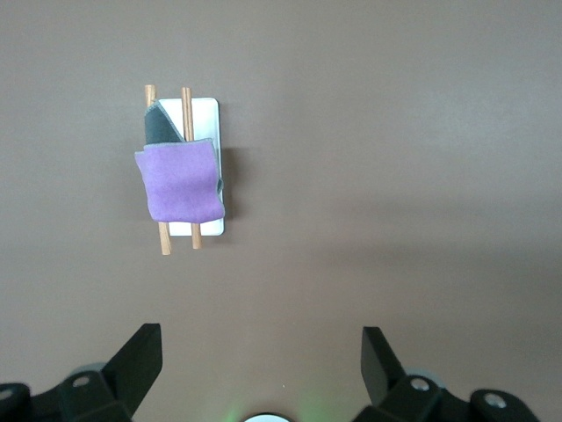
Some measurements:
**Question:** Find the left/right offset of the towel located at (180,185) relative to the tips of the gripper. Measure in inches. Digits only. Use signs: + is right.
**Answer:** -5.4

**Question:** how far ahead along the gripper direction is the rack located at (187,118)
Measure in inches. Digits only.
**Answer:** 13.7

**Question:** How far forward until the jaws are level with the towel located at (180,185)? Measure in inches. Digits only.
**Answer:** 12.9

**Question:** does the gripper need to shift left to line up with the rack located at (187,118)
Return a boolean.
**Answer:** true

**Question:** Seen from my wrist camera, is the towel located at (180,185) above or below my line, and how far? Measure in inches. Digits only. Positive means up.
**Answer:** 3.0

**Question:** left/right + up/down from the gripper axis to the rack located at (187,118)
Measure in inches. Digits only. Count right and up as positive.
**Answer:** -5.1, 6.8

